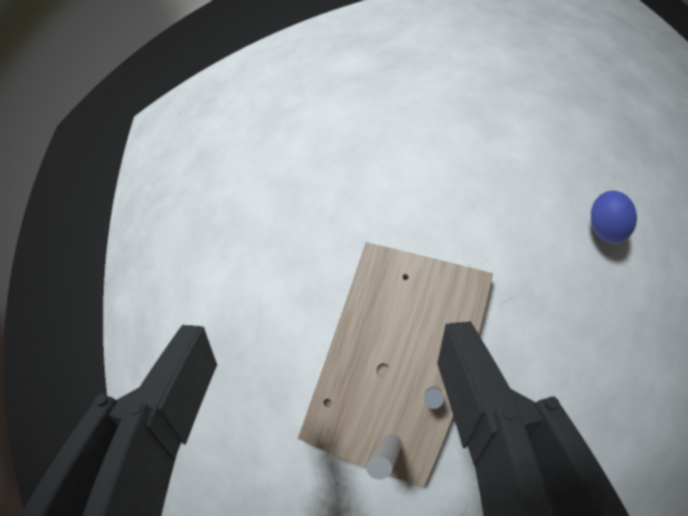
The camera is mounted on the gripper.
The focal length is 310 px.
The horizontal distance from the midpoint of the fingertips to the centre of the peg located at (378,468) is 63 mm.
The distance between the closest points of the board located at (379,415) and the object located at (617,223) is 91 mm.
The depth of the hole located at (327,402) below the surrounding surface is 6 mm.
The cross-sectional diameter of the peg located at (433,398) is 11 mm.
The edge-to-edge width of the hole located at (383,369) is 9 mm.
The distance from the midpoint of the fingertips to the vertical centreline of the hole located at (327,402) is 44 mm.
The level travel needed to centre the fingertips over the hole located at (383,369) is 15 mm.
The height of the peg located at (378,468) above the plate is 51 mm.
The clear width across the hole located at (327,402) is 6 mm.
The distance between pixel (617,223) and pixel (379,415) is 210 mm.
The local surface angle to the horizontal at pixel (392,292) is 0°.
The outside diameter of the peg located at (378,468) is 13 mm.
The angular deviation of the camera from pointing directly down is 24°.
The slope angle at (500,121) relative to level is 0°.
